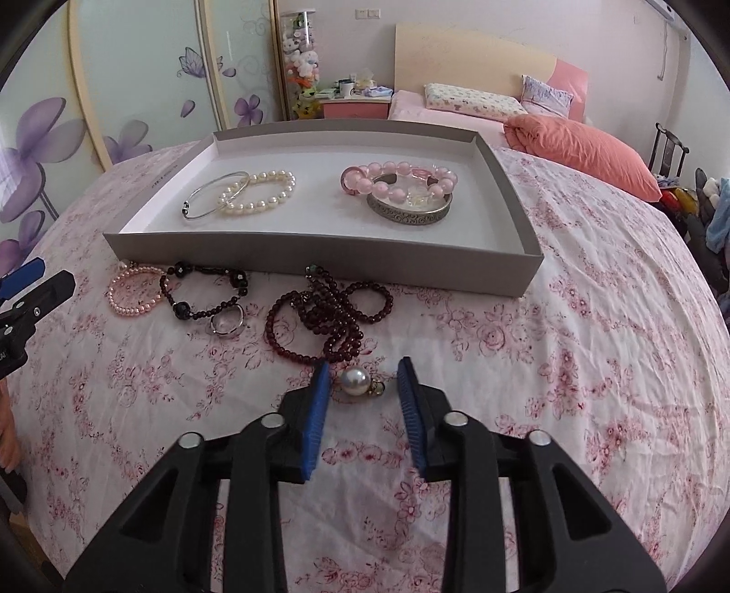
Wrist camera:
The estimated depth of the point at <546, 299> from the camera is 6.0 inches.
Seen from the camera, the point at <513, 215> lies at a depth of 6.8 inches.
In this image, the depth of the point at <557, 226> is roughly 7.9 inches.
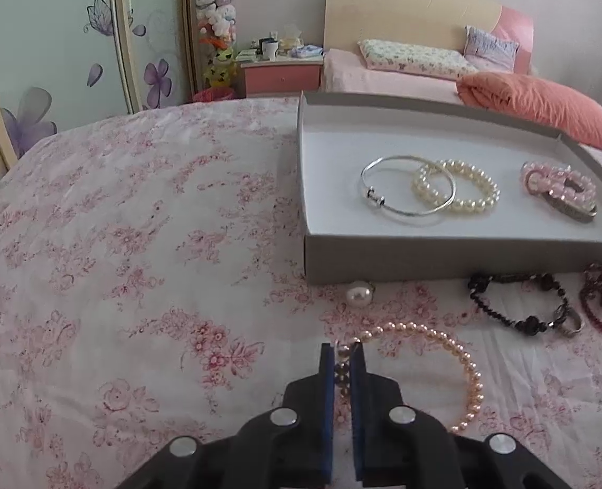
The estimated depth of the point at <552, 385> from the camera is 4.6 inches.
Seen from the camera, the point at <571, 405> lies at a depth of 4.2 inches.
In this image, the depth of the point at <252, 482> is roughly 2.0 inches.
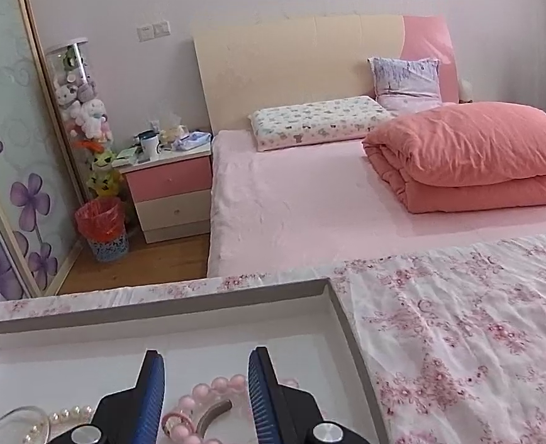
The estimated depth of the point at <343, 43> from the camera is 77.9 inches.
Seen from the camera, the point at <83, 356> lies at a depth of 11.4 inches.
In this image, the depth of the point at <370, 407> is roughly 8.1 inches.
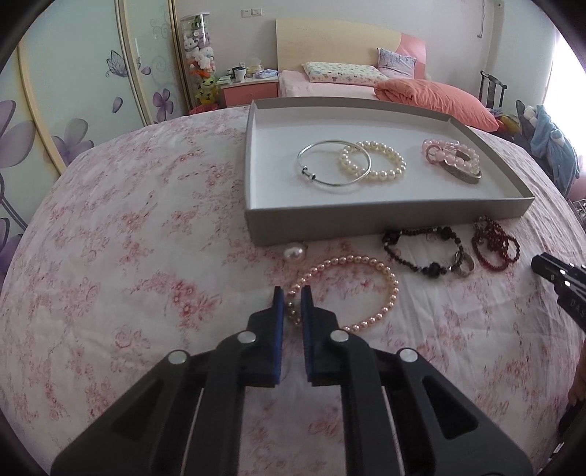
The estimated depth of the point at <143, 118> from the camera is 42.1 inches.
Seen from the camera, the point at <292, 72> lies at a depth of 61.4 inches.
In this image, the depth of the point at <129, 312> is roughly 4.7 inches.
